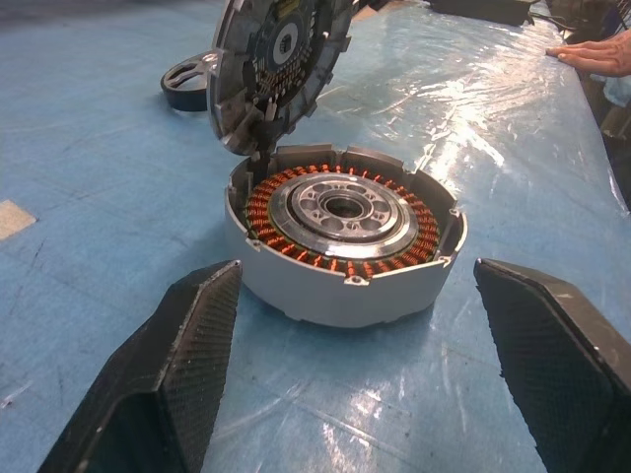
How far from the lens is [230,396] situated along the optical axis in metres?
0.118

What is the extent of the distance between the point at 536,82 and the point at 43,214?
529 millimetres

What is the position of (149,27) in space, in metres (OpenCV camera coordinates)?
(-0.200, -0.252, 0.456)

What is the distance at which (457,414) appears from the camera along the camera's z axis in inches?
4.81

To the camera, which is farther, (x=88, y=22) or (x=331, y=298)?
(x=88, y=22)

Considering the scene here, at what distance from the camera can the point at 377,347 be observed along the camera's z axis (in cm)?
13.8

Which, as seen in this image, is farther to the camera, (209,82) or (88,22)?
(88,22)

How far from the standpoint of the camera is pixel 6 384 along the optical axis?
0.112 meters

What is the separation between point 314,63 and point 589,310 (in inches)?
5.53

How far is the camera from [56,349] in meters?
0.122

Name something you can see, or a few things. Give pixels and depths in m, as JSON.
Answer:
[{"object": "housing", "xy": [275, 64], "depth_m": 0.147}]

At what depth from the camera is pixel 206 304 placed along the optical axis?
0.077 metres

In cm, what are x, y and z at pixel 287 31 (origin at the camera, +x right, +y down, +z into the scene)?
(-1.1, -7.7, 14.2)

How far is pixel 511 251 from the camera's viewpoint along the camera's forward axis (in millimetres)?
192

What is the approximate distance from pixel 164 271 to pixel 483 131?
0.897 ft

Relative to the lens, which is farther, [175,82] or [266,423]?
[175,82]

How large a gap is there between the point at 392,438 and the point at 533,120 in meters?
0.343

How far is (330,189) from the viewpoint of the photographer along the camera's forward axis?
163 millimetres
